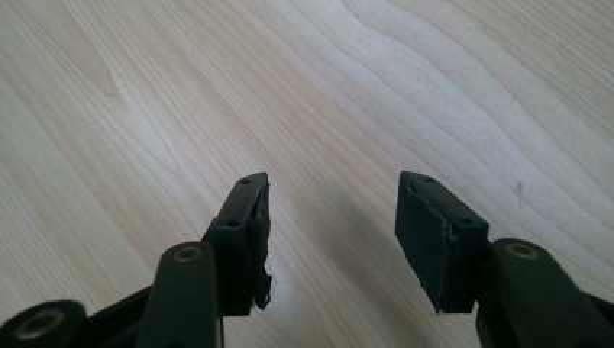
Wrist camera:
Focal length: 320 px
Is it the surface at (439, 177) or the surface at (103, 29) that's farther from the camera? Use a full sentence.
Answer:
Comparing the surface at (439, 177) with the surface at (103, 29), the object at greater depth is the surface at (103, 29).
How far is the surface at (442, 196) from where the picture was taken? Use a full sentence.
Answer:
The distance from the camera to the surface at (442, 196) is 8.1 centimetres.
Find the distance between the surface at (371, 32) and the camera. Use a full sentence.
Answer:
Judging by eye, the surface at (371, 32) is 13.9 centimetres from the camera.
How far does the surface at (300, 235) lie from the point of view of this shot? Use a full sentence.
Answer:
The range from the camera to the surface at (300, 235) is 13.5 centimetres.
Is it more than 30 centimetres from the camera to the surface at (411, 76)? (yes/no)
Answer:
No
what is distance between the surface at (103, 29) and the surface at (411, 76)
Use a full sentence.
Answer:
Going straight from the surface at (103, 29) to the surface at (411, 76) covers 15.2 centimetres.
